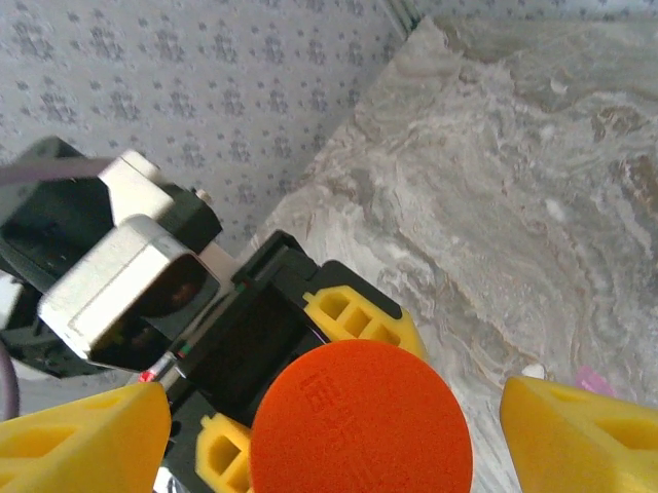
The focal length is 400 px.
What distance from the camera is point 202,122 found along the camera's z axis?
2.253 feet

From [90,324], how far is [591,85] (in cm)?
57.2

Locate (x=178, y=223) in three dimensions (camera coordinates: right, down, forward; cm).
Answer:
(-5.0, -0.8, 13.1)

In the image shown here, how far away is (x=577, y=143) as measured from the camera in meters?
0.456

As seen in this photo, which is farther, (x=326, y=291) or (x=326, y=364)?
(x=326, y=291)

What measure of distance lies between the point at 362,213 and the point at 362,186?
0.052 m

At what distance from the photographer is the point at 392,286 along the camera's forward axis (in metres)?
0.524

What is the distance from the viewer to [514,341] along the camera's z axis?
1.325 ft

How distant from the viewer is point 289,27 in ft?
2.279

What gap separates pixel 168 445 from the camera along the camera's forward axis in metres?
0.149

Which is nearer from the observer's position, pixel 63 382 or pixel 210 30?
pixel 210 30

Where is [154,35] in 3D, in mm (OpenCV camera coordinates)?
(-263, -317, 596)

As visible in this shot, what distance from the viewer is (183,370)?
16.4cm

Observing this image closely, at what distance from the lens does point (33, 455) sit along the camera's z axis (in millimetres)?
72

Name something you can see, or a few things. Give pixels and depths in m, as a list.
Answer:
- round orange screw cap [360,417]: 0.085 m

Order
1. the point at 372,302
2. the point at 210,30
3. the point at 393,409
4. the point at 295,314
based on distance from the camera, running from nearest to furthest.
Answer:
the point at 393,409
the point at 372,302
the point at 295,314
the point at 210,30

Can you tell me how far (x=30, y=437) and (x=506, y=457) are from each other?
0.396 m

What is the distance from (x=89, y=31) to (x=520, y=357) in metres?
0.683
